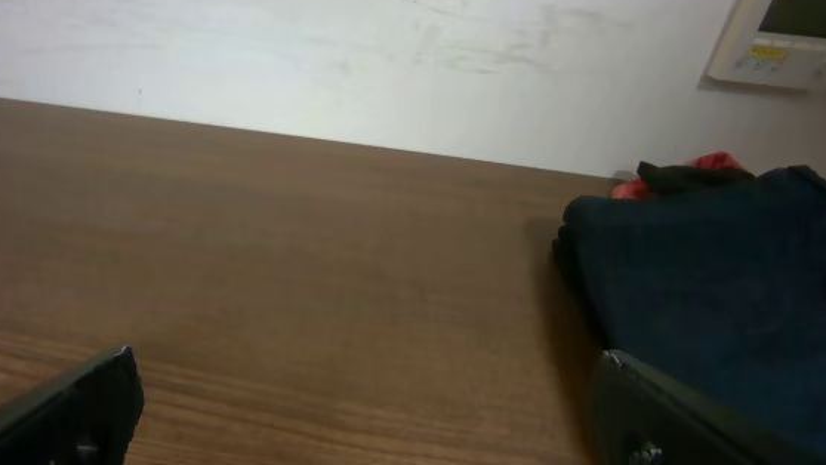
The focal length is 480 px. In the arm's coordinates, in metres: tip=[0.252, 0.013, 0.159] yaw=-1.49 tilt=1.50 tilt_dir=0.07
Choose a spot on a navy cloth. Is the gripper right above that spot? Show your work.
Navy cloth: pixel (702, 271)
Going straight down, the gripper lands: below the image
Error right in the image ≈ 0.269 m
Error up in the image ≈ 0.227 m
Image right, in the arm's axes = (cos(yaw), sin(yaw)) = (cos(-1.49), sin(-1.49)) = (0.081, -0.997)
Image up, in the arm's axes = (-sin(yaw), cos(yaw)) = (0.997, 0.081)
Move = error right * image right + error up * image up = 0.269 * (0.081, -0.997) + 0.227 * (0.997, 0.081) = (0.248, -0.250) m
New position = tip + move = (0.252, 0.013) + (0.248, -0.250) = (0.500, -0.237) m
Distance to move = sqrt(0.248^2 + (-0.250)^2) = 0.352 m
Lined up (within 0.02 m)? 0.352 >= 0.02, so no
